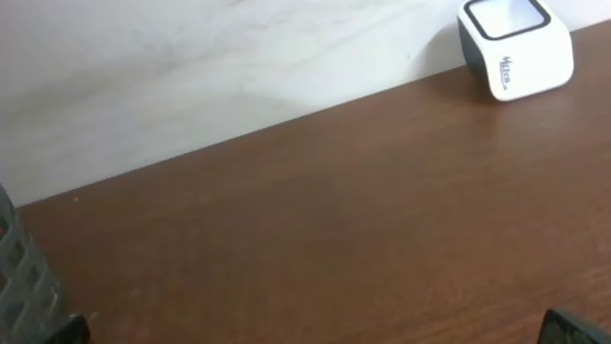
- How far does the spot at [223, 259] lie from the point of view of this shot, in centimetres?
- Roughly 41.3 centimetres from the viewpoint.
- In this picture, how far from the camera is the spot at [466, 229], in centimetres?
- 34.9 centimetres, roughly.
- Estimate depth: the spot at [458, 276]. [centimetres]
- Roughly 31.3 centimetres from the viewpoint.
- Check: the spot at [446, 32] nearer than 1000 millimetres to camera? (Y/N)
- Y
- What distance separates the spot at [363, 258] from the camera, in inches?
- Around 14.1 inches.
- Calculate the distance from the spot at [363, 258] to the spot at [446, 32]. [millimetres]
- The distance is about 372 millimetres.
